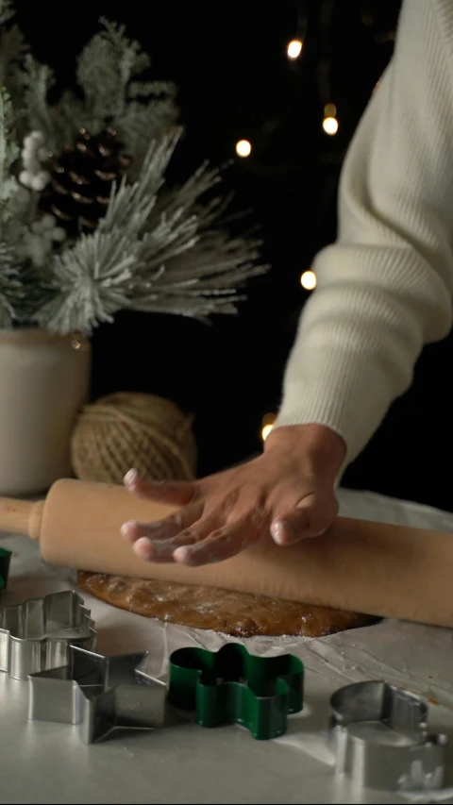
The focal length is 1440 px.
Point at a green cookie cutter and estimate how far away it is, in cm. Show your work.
Location: (237, 688)
Edges: (170, 677), (303, 699)
Span in the image = sqrt((303 - 170)^2 + (699 - 677)^2) = 135 px
Physical span ≈ 7.8 cm
Distance from the camera = focal length * physical span / span in the image = 1440 * 7.8 / 135 = 83.2 cm
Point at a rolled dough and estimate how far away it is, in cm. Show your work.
Location: (217, 608)
Edges: (78, 582), (373, 622)
Span in the image = sqrt((373 - 78)^2 + (622 - 582)^2) = 298 px
Physical span ≈ 19.7 cm
Distance from the camera = focal length * physical span / span in the image = 1440 * 19.7 / 298 = 95.2 cm
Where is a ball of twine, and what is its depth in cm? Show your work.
Location: (133, 440)
Edges: (72, 438), (194, 441)
Span in the image = sqrt((194 - 72)^2 + (441 - 438)^2) = 122 px
Physical span ≈ 10.1 cm
Distance from the camera = focal length * physical span / span in the image = 1440 * 10.1 / 122 = 119.2 cm
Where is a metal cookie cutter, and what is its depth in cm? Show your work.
Location: (98, 695)
Edges: (29, 691), (165, 697)
Span in the image = sqrt((165 - 29)^2 + (697 - 691)^2) = 136 px
Physical span ≈ 7.7 cm
Distance from the camera = focal length * physical span / span in the image = 1440 * 7.7 / 136 = 81.5 cm
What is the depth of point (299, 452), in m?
0.982
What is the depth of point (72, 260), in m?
1.156
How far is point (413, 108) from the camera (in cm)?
108.2
